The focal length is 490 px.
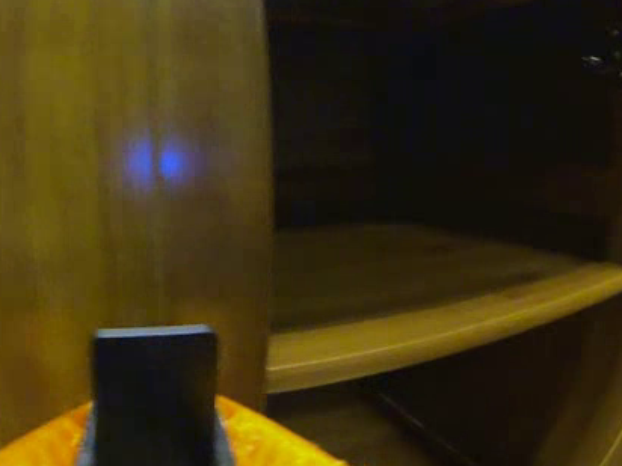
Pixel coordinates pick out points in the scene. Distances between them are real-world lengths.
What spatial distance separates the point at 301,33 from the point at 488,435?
474 millimetres

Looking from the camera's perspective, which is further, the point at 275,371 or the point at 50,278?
the point at 275,371

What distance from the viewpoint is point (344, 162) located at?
50.6 centimetres

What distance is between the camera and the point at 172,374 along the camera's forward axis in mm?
111

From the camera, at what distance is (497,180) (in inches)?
15.12

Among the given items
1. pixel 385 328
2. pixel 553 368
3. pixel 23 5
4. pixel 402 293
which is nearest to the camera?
pixel 23 5

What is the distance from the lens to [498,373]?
1.283 ft

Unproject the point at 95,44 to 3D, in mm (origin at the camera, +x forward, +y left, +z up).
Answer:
(111, 56, 58)

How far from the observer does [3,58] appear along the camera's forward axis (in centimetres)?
10.0

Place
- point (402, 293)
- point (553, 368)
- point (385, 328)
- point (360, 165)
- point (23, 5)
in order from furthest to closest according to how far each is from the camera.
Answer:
point (360, 165) → point (553, 368) → point (402, 293) → point (385, 328) → point (23, 5)

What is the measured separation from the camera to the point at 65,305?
0.394 feet

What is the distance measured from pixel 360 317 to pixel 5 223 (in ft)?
0.47

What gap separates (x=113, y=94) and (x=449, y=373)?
44.6 centimetres

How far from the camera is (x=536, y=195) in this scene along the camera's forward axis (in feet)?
1.13

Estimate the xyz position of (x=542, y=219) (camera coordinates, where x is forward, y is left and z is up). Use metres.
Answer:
(0.339, -0.179, 0.008)

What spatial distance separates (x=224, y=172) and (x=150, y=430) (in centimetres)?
8.3

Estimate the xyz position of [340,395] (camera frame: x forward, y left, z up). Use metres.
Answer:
(0.589, -0.048, -0.234)

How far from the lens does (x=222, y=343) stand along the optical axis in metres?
0.14

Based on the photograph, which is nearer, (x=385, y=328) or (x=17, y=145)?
(x=17, y=145)

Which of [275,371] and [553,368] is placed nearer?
[275,371]

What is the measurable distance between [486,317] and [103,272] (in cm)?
15.5

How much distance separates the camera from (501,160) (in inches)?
14.77

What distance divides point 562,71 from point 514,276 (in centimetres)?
17.0
